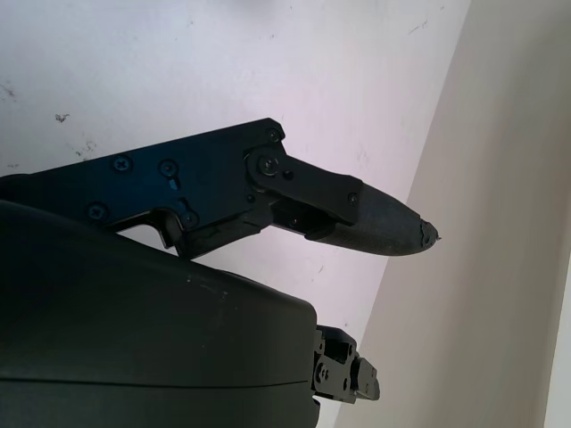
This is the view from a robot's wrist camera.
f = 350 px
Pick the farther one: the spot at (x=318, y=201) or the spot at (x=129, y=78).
For the spot at (x=318, y=201) versus the spot at (x=129, y=78), the deeper object is the spot at (x=129, y=78).
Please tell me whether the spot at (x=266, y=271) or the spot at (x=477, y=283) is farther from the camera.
Checking the spot at (x=266, y=271) against the spot at (x=477, y=283), the farther from the camera turns out to be the spot at (x=477, y=283).
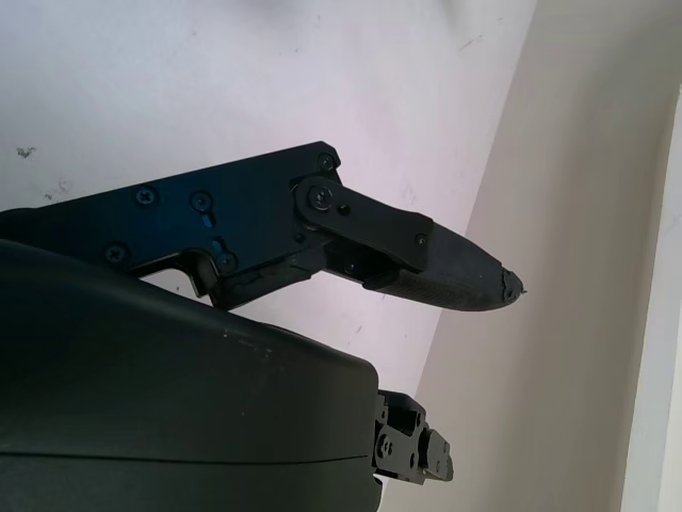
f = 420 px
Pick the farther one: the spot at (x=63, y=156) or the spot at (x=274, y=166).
For the spot at (x=63, y=156) versus the spot at (x=274, y=166), the deeper object is the spot at (x=63, y=156).
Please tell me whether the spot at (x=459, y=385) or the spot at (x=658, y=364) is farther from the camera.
Checking the spot at (x=459, y=385) against the spot at (x=658, y=364), the farther from the camera turns out to be the spot at (x=459, y=385).
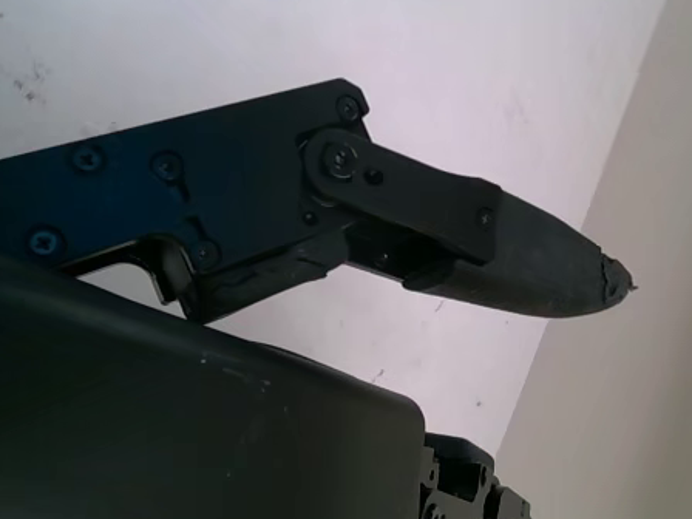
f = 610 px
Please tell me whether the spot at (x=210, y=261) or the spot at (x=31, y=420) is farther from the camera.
Checking the spot at (x=210, y=261) against the spot at (x=31, y=420), the farther from the camera turns out to be the spot at (x=210, y=261).
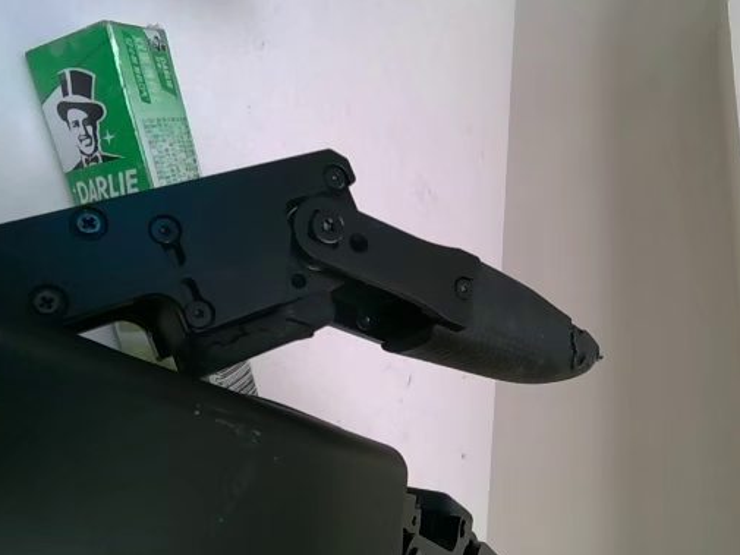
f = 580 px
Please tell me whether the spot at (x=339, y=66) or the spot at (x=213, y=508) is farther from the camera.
Checking the spot at (x=339, y=66) against the spot at (x=213, y=508), the farther from the camera turns out to be the spot at (x=339, y=66).
